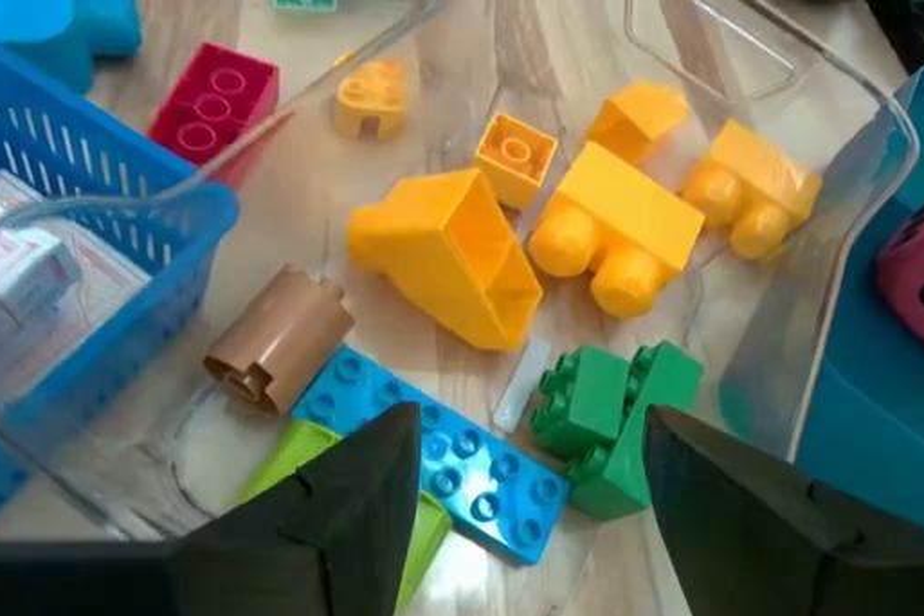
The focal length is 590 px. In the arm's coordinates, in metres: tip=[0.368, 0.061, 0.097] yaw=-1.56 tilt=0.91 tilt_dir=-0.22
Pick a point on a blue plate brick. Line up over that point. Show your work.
Blue plate brick: pixel (442, 456)
Where the gripper would land: (435, 522)
Error right in the image: about 0.002 m
Error up in the image: about 0.023 m
Image right, in the arm's axes = (cos(yaw), sin(yaw)) = (cos(-1.56), sin(-1.56)) = (0.011, -1.000)
Image up, in the arm's axes = (-sin(yaw), cos(yaw)) = (1.000, 0.011)
Move = error right * image right + error up * image up = 0.002 * (0.011, -1.000) + 0.023 * (1.000, 0.011) = (0.023, -0.002) m
Target = tip + move = (0.368, 0.061) + (0.023, -0.002) = (0.391, 0.059) m
Distance to move = sqrt(0.023^2 + (-0.002)^2) = 0.023 m
Lined up before the move (within 0.02 m)? 0.023 >= 0.02, so no
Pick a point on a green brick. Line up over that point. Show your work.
Green brick: pixel (611, 418)
Where the gripper would land: (435, 522)
Error right in the image: about 0.058 m
Error up in the image: about 0.035 m
Image right, in the arm's axes = (cos(yaw), sin(yaw)) = (cos(-1.56), sin(-1.56)) = (0.011, -1.000)
Image up, in the arm's axes = (-sin(yaw), cos(yaw)) = (1.000, 0.011)
Move = error right * image right + error up * image up = 0.058 * (0.011, -1.000) + 0.035 * (1.000, 0.011) = (0.036, -0.058) m
Target = tip + move = (0.368, 0.061) + (0.036, -0.058) = (0.404, 0.003) m
Distance to move = sqrt(0.036^2 + (-0.058)^2) = 0.068 m
Lined up before the move (within 0.02 m)? 0.068 >= 0.02, so no
